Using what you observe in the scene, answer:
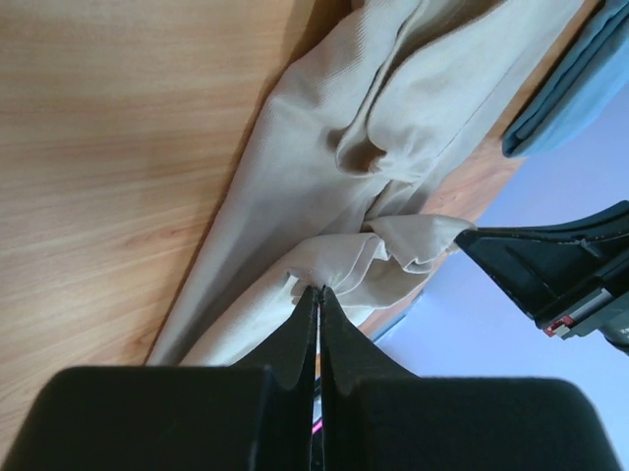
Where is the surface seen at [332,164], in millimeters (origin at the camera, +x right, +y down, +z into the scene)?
(5, -34, 175)

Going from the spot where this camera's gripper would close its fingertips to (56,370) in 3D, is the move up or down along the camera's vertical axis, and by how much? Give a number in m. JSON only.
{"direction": "down", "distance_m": 0.032}

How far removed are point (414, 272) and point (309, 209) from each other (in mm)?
80

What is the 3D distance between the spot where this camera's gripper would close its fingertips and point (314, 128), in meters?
0.063

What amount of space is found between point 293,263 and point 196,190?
0.058m

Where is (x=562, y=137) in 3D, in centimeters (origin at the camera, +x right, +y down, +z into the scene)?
(27.8, -11.6, 43.7)

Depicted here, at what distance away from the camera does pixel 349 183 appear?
193mm

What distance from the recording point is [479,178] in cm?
46.2

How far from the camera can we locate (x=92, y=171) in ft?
0.340

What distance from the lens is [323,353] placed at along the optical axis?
0.082 meters

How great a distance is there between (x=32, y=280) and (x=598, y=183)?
720mm

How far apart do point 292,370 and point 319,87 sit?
0.322 ft

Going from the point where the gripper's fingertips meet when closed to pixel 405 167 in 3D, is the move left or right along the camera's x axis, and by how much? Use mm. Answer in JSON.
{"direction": "right", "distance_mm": 45}

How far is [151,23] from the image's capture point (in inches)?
3.48

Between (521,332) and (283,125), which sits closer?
(283,125)

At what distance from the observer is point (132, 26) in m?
0.086

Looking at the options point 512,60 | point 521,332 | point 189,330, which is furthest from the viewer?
point 521,332

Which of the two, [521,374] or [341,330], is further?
[341,330]

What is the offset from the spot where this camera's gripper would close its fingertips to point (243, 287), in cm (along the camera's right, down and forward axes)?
(-3.9, 0.5, 4.8)

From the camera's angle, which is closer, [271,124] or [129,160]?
[129,160]

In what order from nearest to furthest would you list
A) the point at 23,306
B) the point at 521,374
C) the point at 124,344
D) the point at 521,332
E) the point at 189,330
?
1. the point at 521,374
2. the point at 23,306
3. the point at 124,344
4. the point at 189,330
5. the point at 521,332

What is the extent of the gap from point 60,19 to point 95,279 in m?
0.085

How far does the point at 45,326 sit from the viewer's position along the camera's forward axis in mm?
131

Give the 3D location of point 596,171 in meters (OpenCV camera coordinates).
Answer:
(0.432, -0.105, 0.595)

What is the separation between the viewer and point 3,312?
0.115 metres

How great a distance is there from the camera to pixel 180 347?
20.0cm

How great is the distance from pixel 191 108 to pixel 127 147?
0.021m
